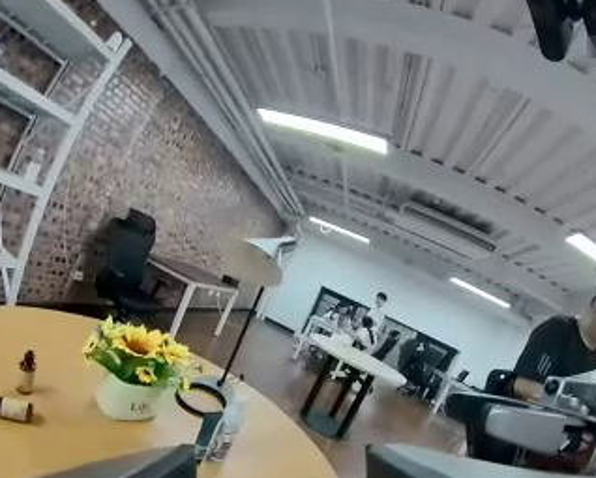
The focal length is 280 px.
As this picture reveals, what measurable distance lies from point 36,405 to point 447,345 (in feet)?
19.177

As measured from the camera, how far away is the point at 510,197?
2.745m

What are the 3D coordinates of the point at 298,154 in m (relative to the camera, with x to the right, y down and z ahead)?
(0.019, -1.303, 4.406)

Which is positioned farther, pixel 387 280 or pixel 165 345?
pixel 387 280

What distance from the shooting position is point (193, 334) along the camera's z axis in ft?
10.893

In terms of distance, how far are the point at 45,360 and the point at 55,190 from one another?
2029mm

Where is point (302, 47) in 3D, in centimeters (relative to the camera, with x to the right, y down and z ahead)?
(5.5, -173.2, 241.4)

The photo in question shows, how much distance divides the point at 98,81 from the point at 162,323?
2.646 metres

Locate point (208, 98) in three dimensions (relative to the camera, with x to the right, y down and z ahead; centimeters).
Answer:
(-97.0, -161.3, 306.0)

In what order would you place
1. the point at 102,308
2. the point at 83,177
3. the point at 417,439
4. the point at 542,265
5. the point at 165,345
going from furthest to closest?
the point at 542,265, the point at 417,439, the point at 102,308, the point at 83,177, the point at 165,345

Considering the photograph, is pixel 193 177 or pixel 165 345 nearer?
pixel 165 345

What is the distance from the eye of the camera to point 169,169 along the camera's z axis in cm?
294.1

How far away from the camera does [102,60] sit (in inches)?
71.37

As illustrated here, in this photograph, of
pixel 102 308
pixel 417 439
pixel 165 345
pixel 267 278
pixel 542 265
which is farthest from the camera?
pixel 542 265

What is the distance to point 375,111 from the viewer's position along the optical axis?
282.2 centimetres

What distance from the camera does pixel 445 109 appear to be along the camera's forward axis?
2.337 metres

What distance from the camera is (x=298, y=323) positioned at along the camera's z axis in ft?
17.808

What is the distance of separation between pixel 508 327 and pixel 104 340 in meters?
6.273

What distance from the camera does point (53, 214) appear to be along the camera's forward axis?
1.835 m

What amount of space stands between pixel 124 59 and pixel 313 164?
3.004 meters

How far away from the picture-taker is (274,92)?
10.521ft

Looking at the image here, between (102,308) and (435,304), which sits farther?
(435,304)

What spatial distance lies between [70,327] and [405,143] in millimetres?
3280
